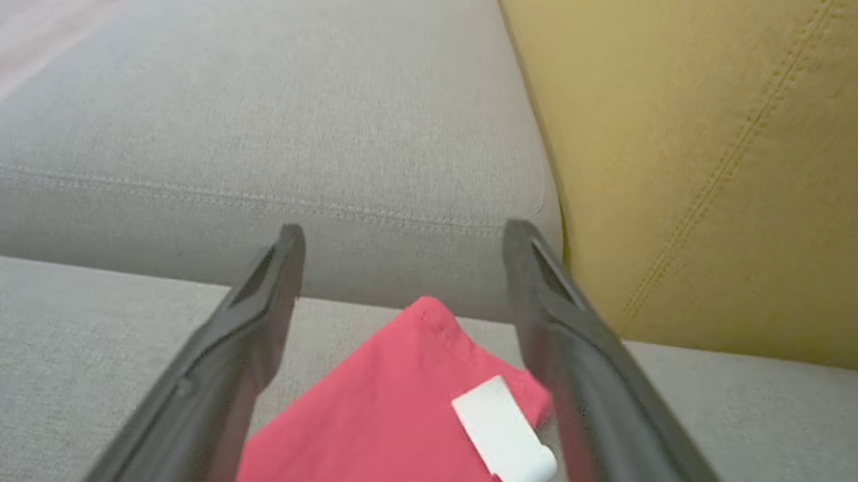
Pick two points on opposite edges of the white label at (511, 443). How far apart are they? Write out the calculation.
True size ~ 2.6 cm
Endpoints: (481, 457), (537, 433)
Size in the image = sqrt((537 - 481)**2 + (457 - 433)**2) = 61 px
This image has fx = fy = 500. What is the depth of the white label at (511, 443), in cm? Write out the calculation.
Distance from the camera = focal length * true size / size in the image = 500 * 2.6 / 61 = 21.3 cm
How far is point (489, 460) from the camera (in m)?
0.202
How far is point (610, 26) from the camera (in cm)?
46.1
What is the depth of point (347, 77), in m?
0.513
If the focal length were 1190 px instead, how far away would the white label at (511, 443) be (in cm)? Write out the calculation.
Distance from the camera = focal length * true size / size in the image = 1190 * 2.6 / 61 = 50.7 cm
